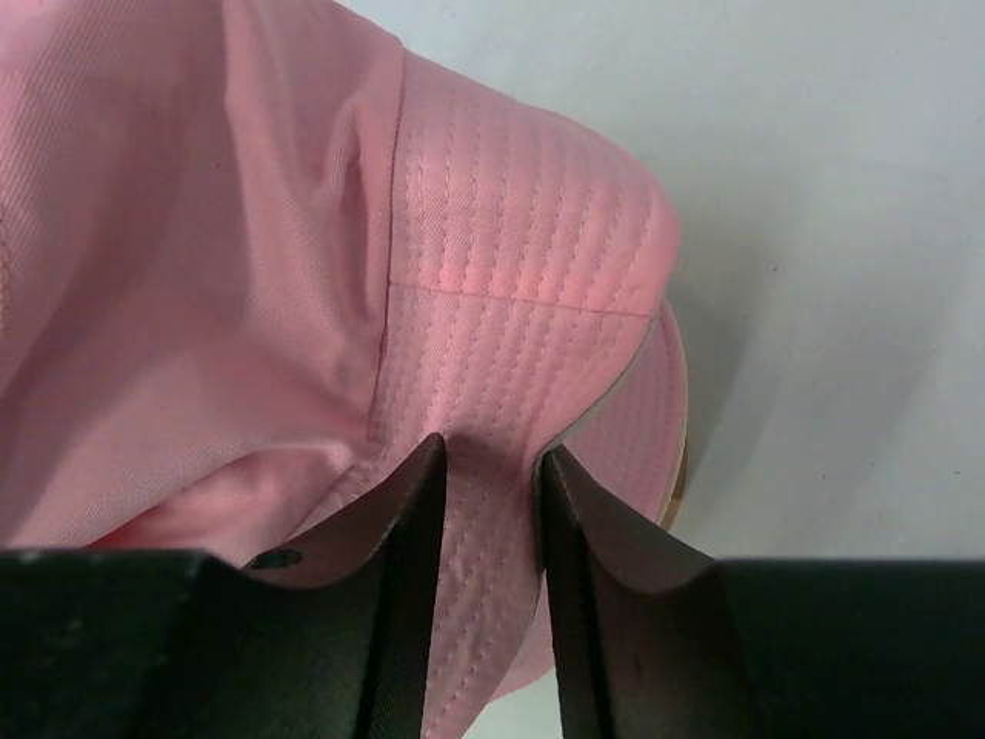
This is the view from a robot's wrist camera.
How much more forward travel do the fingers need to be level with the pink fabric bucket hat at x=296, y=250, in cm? about 2.6 centimeters
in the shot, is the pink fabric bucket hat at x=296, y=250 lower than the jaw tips no
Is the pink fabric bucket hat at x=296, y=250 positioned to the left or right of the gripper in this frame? left
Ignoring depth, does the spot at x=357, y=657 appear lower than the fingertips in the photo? yes
